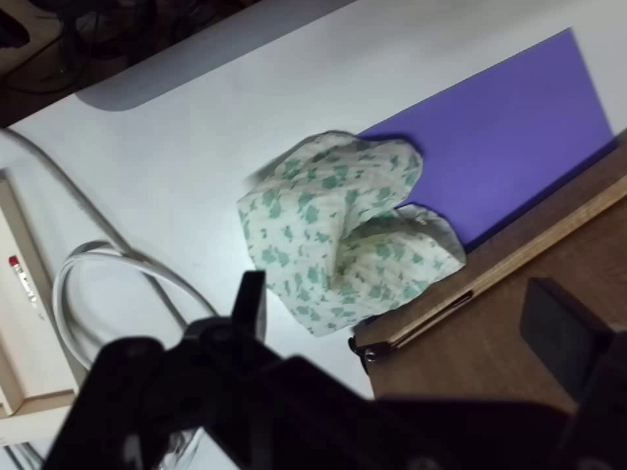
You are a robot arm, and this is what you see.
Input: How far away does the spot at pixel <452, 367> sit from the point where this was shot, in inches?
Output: 14.8 in.
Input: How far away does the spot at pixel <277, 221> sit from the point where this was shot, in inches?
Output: 15.4 in.
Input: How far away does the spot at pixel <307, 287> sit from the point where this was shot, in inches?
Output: 15.5 in.
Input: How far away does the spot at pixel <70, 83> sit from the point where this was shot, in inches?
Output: 45.0 in.
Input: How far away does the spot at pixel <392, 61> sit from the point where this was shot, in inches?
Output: 15.7 in.
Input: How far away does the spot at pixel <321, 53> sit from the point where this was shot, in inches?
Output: 16.0 in.
